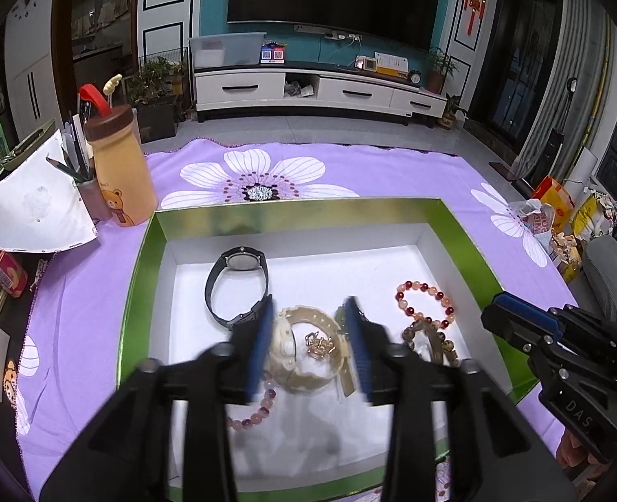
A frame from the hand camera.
Operator: Give me the range from the camera to the black watch seen at <243, 261>.
1: 40.8 cm
2: 75.1 cm
3: 22.2 cm
4: 12.0 cm
Robot: 3
Operator: Of the cream watch seen at <308, 381> and the bear bottle seen at <120, 171>, which sits deeper in the scene?
1: the cream watch
2: the bear bottle
Robot: 2
Operator: From this vantage point, how far off is the surface at <362, 193>?
1: 34.3 cm
2: 59.0 cm
3: 11.6 cm
4: 20.0 cm
Robot: 1
Operator: What distance is the sparkling brooch seen at <260, 193> from the camera at?
1: 31.9 cm
2: 20.4 cm
Robot: 1
Operator: How long would a straight line from the sparkling brooch seen at <260, 193> to the gold charm seen at <318, 343> be?
1: 34.9 cm
2: 21.1 cm
Robot: 2
Operator: Let me check the distance from the bear bottle seen at <120, 171> to the cream watch seen at <308, 381>.
1: 51.0 cm
2: 27.6 cm
Robot: 2
Operator: Can you tell how far the gold charm seen at <318, 343> is from the camera?
1: 62.0 cm
2: 33.8 cm
3: 18.5 cm
4: 113.7 cm
Robot: 3
Operator: Who is nearer to the camera, the green box seen at <300, 210> or the surface at <414, 38>?
1: the surface at <414, 38>
2: the green box seen at <300, 210>
Robot: 2
